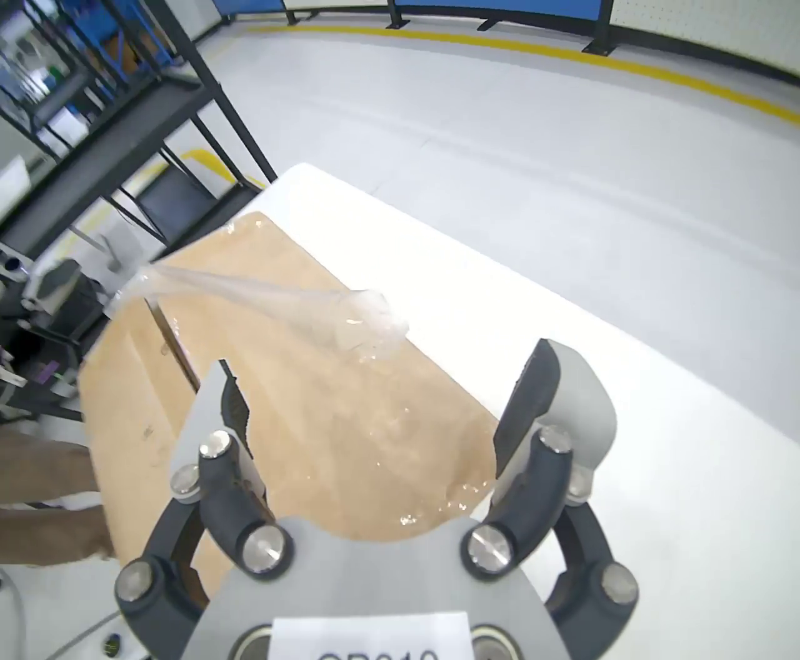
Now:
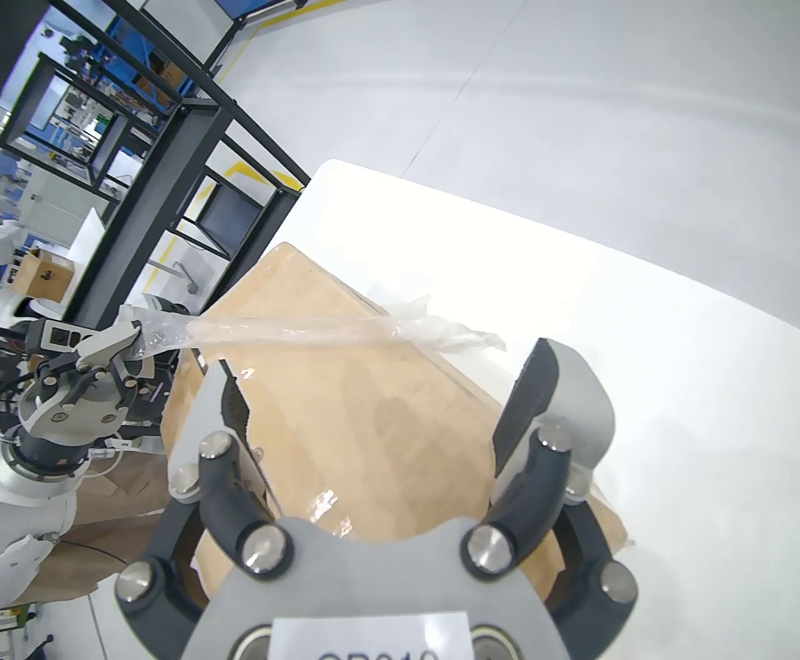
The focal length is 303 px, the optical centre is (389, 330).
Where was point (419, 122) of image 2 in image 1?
[386, 156]
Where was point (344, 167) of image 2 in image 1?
[316, 172]
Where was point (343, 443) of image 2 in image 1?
[298, 383]
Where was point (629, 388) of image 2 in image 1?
hidden
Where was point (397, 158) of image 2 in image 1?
[361, 183]
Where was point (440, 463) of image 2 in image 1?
[388, 400]
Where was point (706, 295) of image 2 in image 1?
[601, 321]
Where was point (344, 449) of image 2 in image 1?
[298, 388]
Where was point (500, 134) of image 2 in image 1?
[456, 183]
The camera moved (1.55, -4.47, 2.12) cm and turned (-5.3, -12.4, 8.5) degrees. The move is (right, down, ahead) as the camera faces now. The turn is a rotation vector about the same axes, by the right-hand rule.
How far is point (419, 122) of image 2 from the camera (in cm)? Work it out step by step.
Match in image 1: (386, 156)
Lens distortion: too large to triangulate
Depth by eye ≈ 129.1 cm
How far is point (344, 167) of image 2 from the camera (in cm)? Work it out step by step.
Match in image 1: (316, 172)
Lens distortion: small
With the camera's turn undone = (316, 172) rotated by (5.3, 12.4, -8.5) degrees = (356, 149)
Parallax in y = 149 - 167 = -18 px
Pixels from centre = 149 - 330 = -181 px
Depth = (focal length × move down - pixels from centre × move ahead) / parallax = (303 × (-4.47) - (-181) × 2.12) / (-18) = (-1354.41 - (-383.72)) / (-18) = -970.69 / (-18) = 53.9 cm
